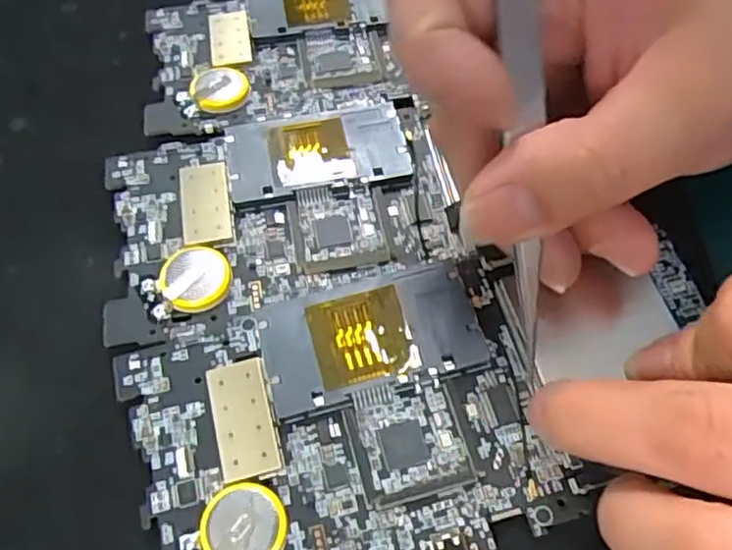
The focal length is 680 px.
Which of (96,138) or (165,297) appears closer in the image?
(165,297)

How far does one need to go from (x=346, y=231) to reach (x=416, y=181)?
0.029 m

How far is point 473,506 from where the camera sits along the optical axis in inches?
6.42

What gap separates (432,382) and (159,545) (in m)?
0.077

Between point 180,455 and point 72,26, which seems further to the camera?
point 72,26

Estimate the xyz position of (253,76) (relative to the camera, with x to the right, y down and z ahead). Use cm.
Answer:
(-4.0, -7.1, 24.4)

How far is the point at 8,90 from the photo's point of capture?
238 mm

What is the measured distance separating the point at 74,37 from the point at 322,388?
0.176m

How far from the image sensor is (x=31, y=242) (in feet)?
0.685

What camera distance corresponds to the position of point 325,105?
0.237 m

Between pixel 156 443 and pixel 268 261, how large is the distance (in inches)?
2.37

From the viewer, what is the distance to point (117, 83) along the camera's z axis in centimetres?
24.9

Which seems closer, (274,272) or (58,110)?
(274,272)

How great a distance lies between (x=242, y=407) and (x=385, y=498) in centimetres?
4.2

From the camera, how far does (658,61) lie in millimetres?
148

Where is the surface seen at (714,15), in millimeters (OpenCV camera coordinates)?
(75, -56, 148)

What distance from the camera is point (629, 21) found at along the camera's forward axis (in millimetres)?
148

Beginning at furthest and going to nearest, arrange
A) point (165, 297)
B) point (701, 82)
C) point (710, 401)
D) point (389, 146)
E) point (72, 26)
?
point (72, 26), point (389, 146), point (165, 297), point (701, 82), point (710, 401)

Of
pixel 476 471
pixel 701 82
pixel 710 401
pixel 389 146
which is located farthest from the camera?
pixel 389 146

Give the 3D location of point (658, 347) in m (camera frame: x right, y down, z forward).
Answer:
(0.072, 0.018, 0.168)

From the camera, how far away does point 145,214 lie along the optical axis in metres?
0.211

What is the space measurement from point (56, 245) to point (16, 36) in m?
0.096

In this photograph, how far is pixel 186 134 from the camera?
23.0cm
